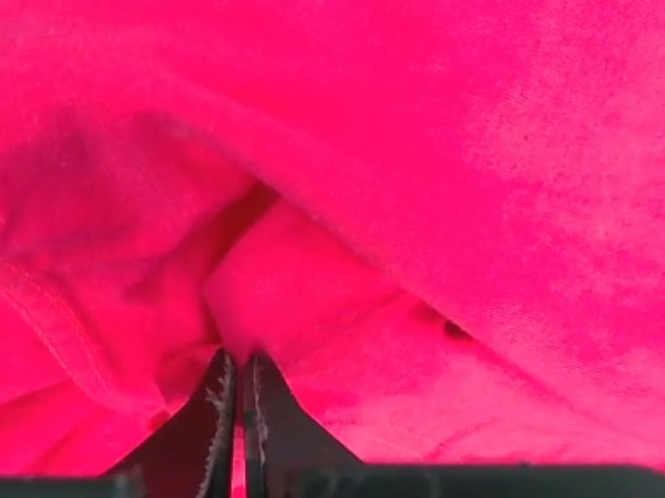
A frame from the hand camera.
pixel column 64, row 206 range from camera ... 11.9 cm
camera depth of pixel column 192, row 183 ... 13.1 cm
distance between pixel column 167, row 319 and pixel column 72, row 332 ... 2.1 cm
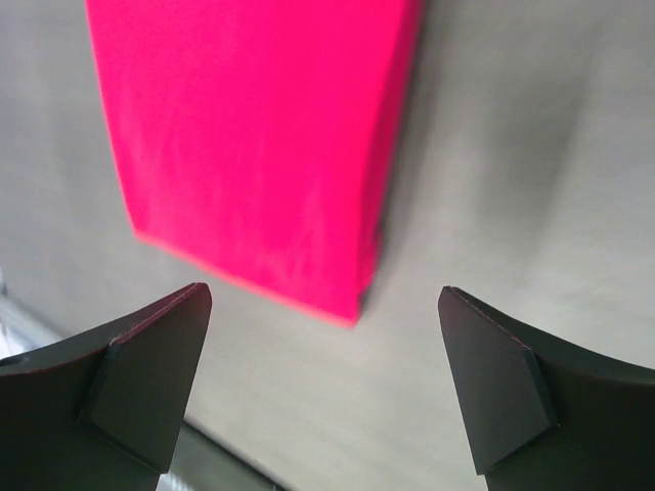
pixel column 167, row 387 range from camera ... 11.1 cm
camera depth of pixel column 349, row 83 ... 19.5 cm
distance between pixel column 197, row 256 and pixel column 467, row 352 ... 22.9 cm
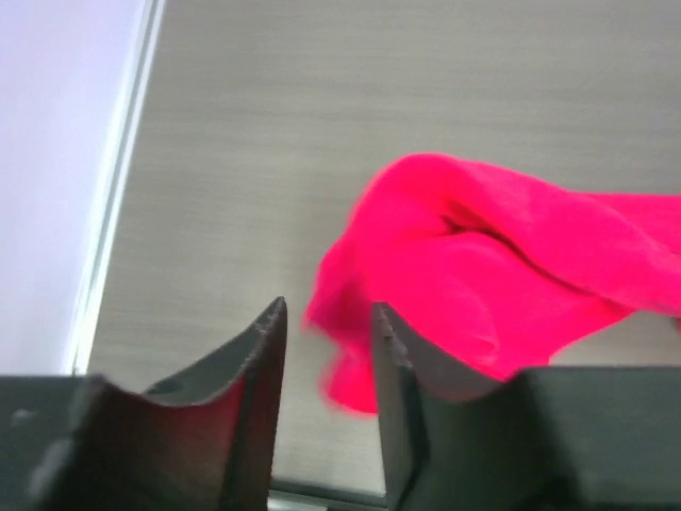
pixel column 90, row 113 range from camera ... 50.4 cm
camera depth of pixel column 185, row 279 ... 45.8 cm
distance between pixel column 242, row 217 and pixel column 185, row 279 ... 9.2 cm
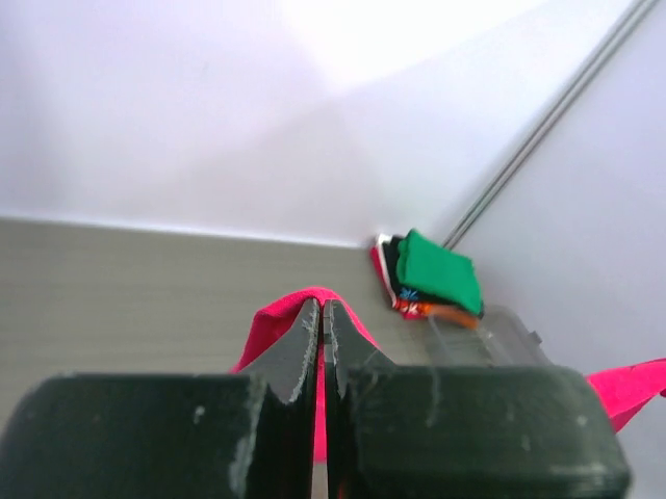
pixel column 23, row 263 range from camera ... 72.2 cm
camera depth of pixel column 170, row 220 ... 90.9 cm
distance between pixel column 170, row 220 and pixel column 592, row 324 ... 96.9 cm
